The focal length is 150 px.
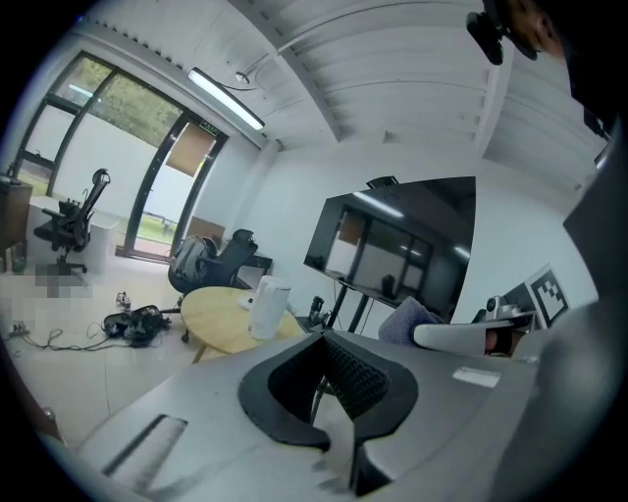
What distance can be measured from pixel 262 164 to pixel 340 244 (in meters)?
2.285

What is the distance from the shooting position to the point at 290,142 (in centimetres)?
228.0

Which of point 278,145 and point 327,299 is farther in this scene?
point 278,145

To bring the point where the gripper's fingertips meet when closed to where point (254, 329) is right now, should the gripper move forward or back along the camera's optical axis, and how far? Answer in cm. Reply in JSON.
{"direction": "forward", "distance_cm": 40.2}

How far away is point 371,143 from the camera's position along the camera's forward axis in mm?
1519

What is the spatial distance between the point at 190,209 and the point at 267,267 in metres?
1.796

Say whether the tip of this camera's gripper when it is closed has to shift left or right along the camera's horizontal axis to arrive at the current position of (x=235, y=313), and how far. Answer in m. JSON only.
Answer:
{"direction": "left", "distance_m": 0.395}

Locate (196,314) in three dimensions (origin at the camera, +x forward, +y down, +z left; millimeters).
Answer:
(472, 251, 484)

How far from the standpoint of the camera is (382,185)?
3.186 feet

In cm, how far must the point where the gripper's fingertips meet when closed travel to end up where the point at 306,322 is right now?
102.2

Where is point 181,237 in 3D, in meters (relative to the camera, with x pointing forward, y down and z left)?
(2.036, -0.247, 2.371)

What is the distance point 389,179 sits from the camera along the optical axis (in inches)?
35.77

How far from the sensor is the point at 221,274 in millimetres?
1331

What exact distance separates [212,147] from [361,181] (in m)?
2.612

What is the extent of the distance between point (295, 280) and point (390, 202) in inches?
49.59

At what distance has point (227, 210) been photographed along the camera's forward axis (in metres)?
2.395

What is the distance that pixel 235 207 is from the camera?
2394 mm

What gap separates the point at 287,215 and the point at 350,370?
1.997 metres

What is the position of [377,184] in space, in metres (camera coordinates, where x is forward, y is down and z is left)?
(1.003, -0.500, -0.445)

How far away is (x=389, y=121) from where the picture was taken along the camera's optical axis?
1.309 metres

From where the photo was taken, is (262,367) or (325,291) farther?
(325,291)

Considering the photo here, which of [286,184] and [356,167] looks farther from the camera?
[286,184]

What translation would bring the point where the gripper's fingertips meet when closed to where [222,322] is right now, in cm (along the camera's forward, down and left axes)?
(40.2, 23.4, 39.7)

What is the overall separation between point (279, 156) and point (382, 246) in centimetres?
259.0

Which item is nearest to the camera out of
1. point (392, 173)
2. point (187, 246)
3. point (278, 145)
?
point (187, 246)

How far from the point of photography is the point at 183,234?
204.7cm

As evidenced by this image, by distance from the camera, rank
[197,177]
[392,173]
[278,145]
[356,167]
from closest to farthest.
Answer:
1. [392,173]
2. [356,167]
3. [197,177]
4. [278,145]
